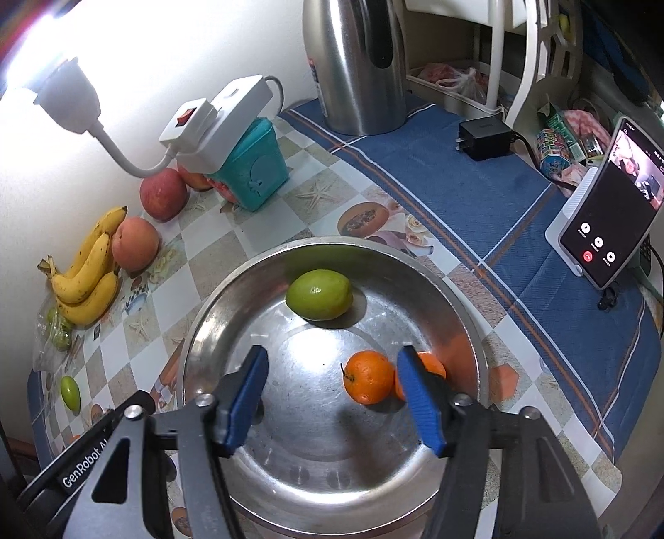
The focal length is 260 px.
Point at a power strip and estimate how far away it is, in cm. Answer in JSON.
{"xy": [225, 128], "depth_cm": 17.8}
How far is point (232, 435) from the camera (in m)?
0.062
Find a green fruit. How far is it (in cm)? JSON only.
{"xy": [319, 294], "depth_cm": 18.4}
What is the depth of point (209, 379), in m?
0.193
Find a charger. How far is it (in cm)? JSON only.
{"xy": [483, 137], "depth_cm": 22.1}
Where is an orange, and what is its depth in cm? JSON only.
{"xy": [369, 381], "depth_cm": 15.3}
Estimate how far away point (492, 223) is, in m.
0.213
